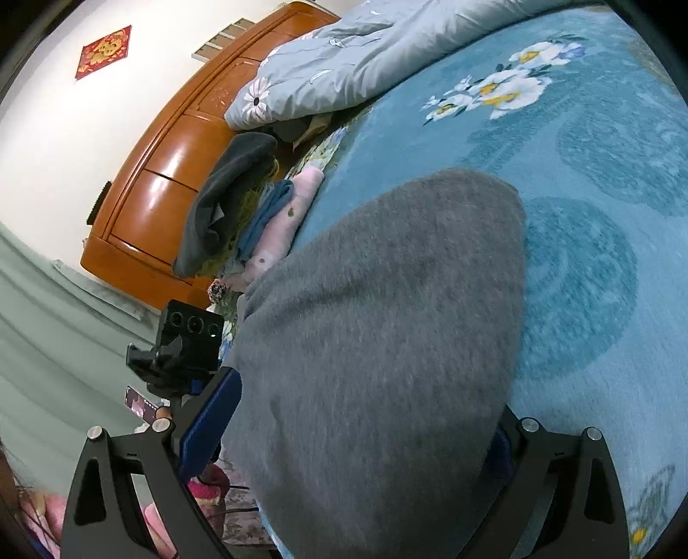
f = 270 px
So how much further back is the spot at (517,357) than the spot at (170,422), then? [mm] 25 mm
Tell me the depth offset from the spot at (365,380) to the spot at (272,216). [mm] 319 mm
Can you tell me whether the spot at (240,241) or the wooden headboard at pixel (171,150) is closer to the camera? the spot at (240,241)
From the camera, how far is the spot at (347,505)? [mm] 78 mm
Does the spot at (365,356) fall at a range of less than 70 mm from the camera? no
